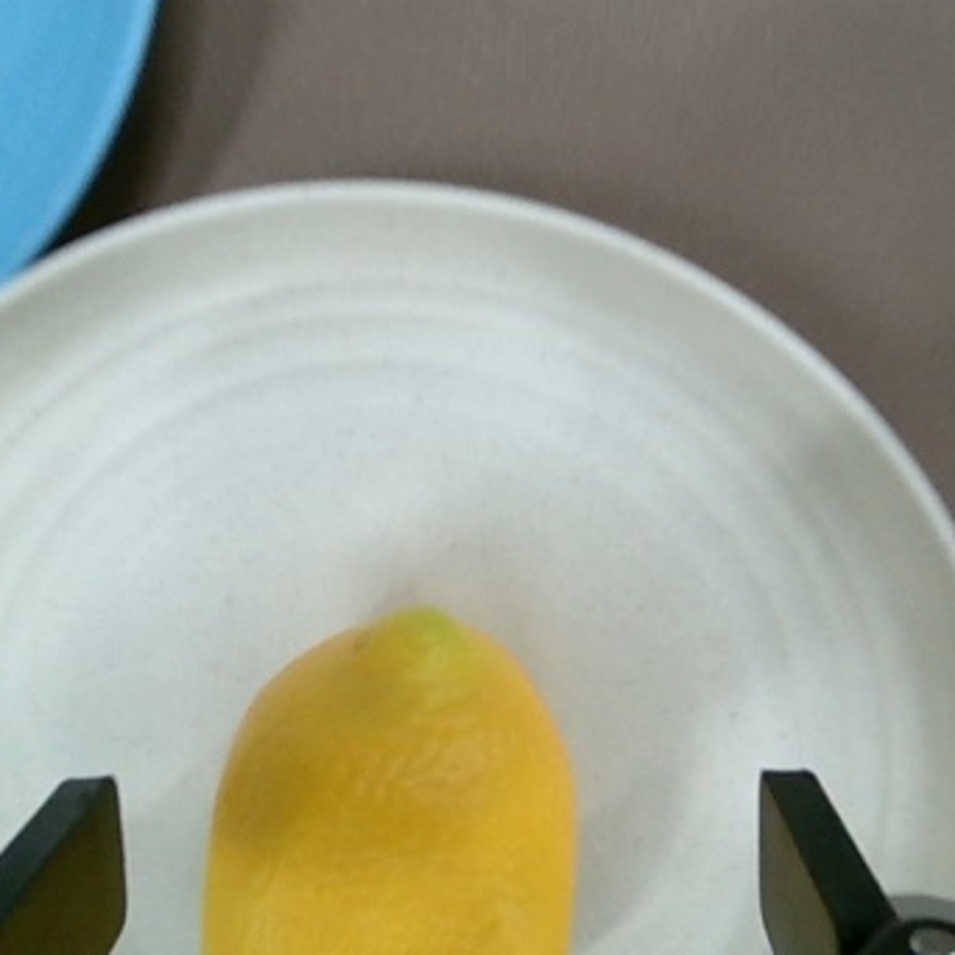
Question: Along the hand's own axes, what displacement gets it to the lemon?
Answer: left 0.3 in, down 0.2 in and back 0.1 in

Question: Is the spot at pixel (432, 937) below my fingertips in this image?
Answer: yes

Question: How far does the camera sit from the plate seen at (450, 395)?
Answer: 7.8 in

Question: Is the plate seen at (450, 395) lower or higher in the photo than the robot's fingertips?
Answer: higher

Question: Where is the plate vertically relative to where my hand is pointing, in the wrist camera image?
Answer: up 2.2 in

